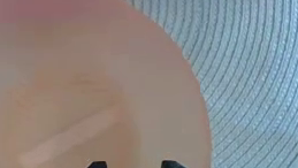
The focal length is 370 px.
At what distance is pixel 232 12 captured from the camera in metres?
0.27

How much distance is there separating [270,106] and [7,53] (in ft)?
0.58

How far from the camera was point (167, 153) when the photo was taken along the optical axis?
217mm

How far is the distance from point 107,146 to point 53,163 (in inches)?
1.47

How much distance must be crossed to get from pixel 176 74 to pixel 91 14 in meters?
0.06

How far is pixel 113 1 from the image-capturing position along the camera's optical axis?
20.0cm

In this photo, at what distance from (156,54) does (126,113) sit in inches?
1.79

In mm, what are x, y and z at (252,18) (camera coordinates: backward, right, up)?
(-268, 70, 45)

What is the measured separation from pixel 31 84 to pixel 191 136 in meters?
0.10

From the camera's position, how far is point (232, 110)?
0.26m

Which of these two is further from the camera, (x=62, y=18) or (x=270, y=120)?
(x=270, y=120)

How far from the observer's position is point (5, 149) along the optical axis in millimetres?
225

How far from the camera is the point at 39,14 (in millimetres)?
204

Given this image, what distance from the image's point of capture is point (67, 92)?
0.23 metres

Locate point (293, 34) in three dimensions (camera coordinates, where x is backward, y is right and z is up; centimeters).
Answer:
(-27.0, 9.8, 3.3)

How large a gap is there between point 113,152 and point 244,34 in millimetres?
122

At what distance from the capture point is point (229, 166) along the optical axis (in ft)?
0.85

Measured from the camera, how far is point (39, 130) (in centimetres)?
22.9

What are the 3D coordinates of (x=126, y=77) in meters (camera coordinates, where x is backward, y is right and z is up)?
(-0.224, -0.015, 0.003)

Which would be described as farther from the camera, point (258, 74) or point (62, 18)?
point (258, 74)
